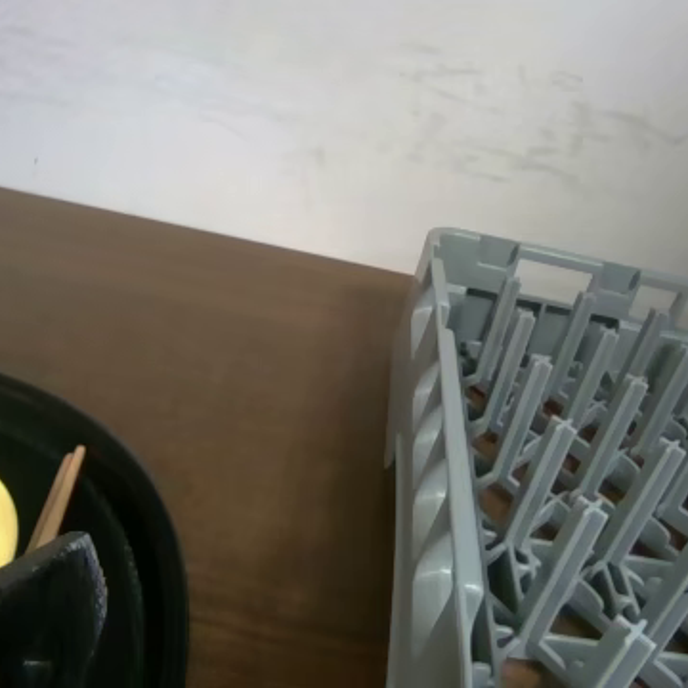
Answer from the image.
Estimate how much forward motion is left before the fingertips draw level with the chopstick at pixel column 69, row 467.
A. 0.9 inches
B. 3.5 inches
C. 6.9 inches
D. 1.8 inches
C

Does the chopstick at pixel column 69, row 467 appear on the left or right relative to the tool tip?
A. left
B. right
A

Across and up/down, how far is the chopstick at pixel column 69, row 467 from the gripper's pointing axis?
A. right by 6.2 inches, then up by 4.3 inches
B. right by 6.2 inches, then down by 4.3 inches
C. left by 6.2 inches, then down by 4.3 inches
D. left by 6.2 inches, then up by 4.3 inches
C

